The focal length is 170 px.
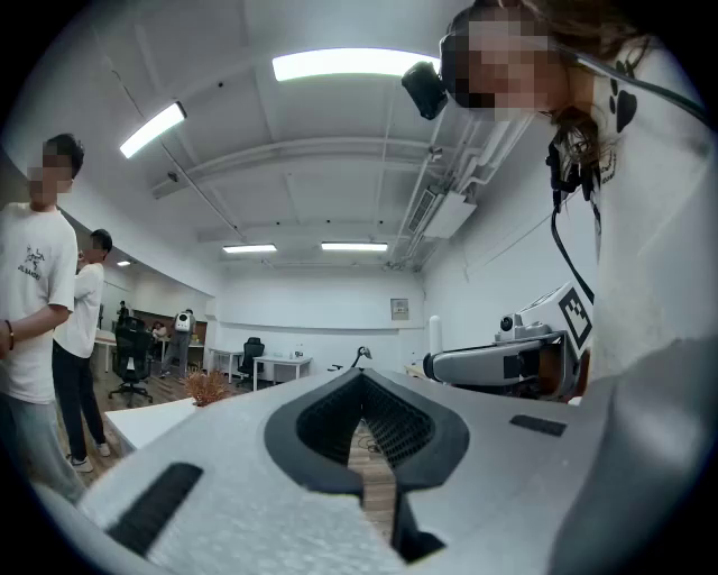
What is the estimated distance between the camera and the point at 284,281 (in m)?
4.359

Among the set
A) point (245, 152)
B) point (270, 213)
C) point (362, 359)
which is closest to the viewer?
point (245, 152)

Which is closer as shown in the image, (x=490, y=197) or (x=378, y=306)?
(x=490, y=197)

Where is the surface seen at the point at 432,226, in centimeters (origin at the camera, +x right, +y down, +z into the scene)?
(117.1, -95.7, 251.2)

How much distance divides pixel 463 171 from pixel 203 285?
235.23 inches

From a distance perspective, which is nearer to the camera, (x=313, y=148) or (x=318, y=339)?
(x=313, y=148)

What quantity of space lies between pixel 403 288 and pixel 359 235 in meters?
1.821

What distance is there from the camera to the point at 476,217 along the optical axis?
7.499ft

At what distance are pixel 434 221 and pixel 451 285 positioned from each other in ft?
4.330

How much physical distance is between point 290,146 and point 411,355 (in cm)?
468.9

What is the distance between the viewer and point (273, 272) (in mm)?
4434

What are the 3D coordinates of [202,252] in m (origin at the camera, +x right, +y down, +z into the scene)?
(-4.131, -0.891, 3.475)

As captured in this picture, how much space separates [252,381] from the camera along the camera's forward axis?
11.101 ft

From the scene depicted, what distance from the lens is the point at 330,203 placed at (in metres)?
2.820

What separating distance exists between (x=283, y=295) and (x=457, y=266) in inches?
161.47

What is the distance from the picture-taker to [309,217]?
10.224 feet

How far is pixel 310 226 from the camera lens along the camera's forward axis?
3.370 m

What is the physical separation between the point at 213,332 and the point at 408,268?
592.9 centimetres

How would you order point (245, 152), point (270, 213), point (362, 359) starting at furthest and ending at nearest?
point (362, 359), point (270, 213), point (245, 152)

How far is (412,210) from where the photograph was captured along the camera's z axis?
2.706m

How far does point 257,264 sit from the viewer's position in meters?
4.451

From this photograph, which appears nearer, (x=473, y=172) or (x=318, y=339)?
(x=473, y=172)

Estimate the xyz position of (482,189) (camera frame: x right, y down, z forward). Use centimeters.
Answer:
(188.8, -148.0, 204.4)
